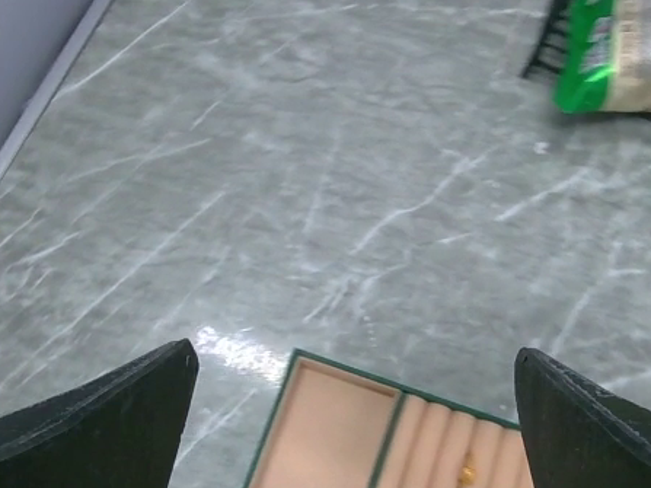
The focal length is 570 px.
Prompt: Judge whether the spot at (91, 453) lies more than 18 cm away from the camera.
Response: No

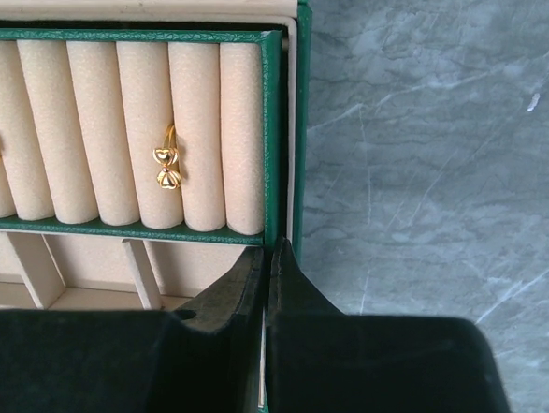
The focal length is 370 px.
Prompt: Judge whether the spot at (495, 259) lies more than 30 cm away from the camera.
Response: No

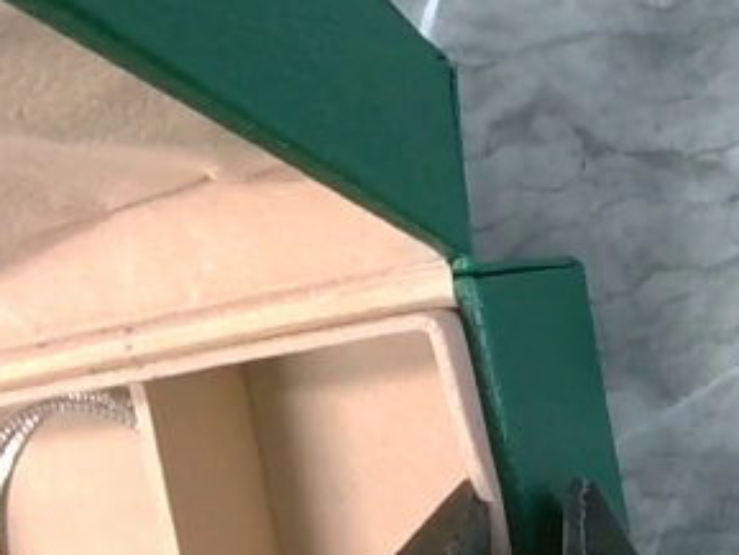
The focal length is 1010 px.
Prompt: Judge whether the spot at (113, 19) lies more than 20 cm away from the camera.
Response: No

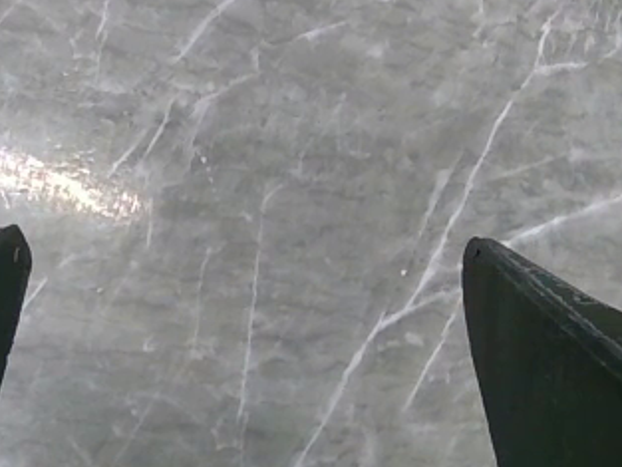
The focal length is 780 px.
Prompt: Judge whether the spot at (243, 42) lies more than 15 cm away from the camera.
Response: Yes

